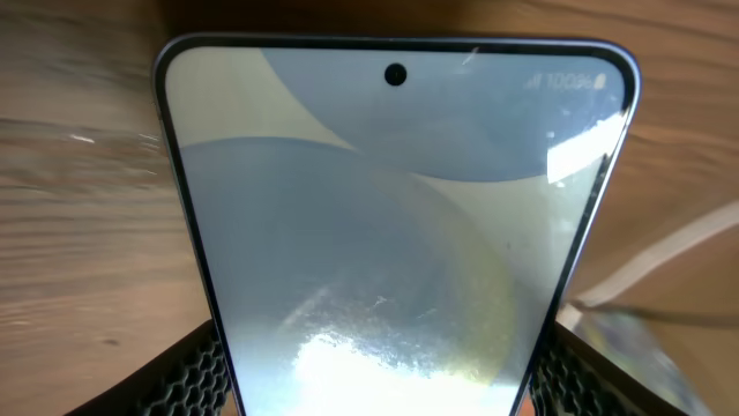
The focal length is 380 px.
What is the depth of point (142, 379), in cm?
6.5
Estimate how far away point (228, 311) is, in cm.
8.1
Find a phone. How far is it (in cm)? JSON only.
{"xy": [394, 162], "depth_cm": 6.4}
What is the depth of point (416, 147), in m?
0.062
